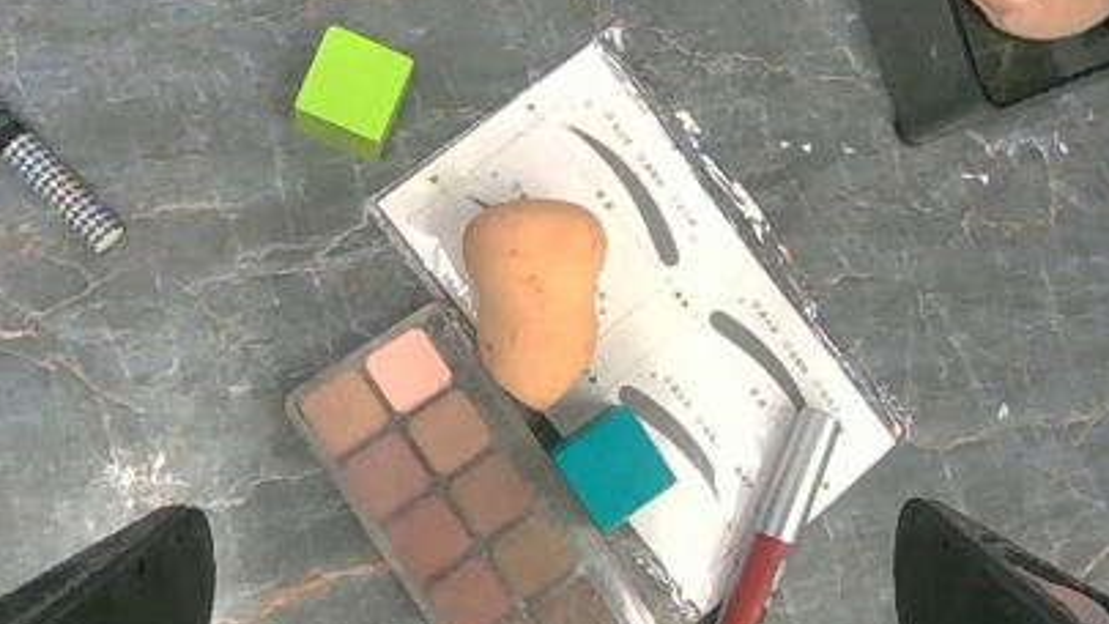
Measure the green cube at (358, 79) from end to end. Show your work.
Physical span ≈ 2.8 cm
Endpoints: (331, 141), (374, 43)
Span in the image = √((374 - 331)² + (141 - 43)²) = 107 px
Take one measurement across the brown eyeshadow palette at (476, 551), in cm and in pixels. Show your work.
Physical span ≈ 5.1 cm
Endpoints: (412, 594), (567, 491)
Span in the image = √((567 - 412)² + (594 - 491)²) = 186 px
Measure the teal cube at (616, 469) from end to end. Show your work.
Physical span ≈ 2.7 cm
Endpoints: (585, 424), (643, 507)
Span in the image = √((643 - 585)² + (507 - 424)²) = 101 px
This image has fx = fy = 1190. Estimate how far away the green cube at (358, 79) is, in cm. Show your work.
Depth = focal length × physical span / span in the image = 1190 × 2.8 / 107 = 31.1 cm
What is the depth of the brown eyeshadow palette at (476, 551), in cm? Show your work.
Depth = focal length × physical span / span in the image = 1190 × 5.1 / 186 = 32.6 cm
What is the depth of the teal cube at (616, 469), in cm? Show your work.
Depth = focal length × physical span / span in the image = 1190 × 2.7 / 101 = 31.8 cm
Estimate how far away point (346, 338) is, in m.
0.331
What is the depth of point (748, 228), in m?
0.358
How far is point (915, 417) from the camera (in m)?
0.365
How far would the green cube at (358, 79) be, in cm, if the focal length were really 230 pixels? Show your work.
Depth = focal length × physical span / span in the image = 230 × 2.8 / 107 = 6.0 cm
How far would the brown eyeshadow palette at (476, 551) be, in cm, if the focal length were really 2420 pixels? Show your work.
Depth = focal length × physical span / span in the image = 2420 × 5.1 / 186 = 66.4 cm
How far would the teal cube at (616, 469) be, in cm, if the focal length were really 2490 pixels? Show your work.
Depth = focal length × physical span / span in the image = 2490 × 2.7 / 101 = 66.6 cm
